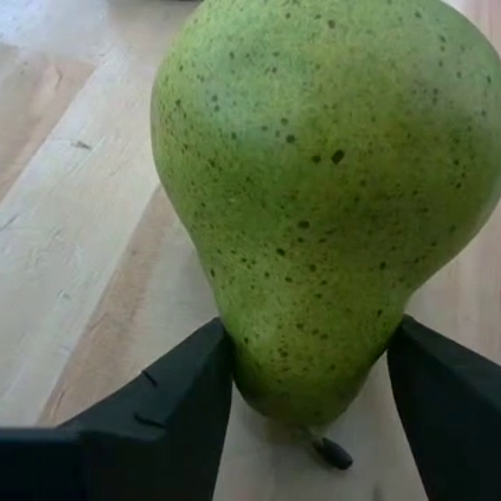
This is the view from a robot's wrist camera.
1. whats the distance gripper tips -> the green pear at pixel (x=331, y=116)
Approximately 5.8 centimeters
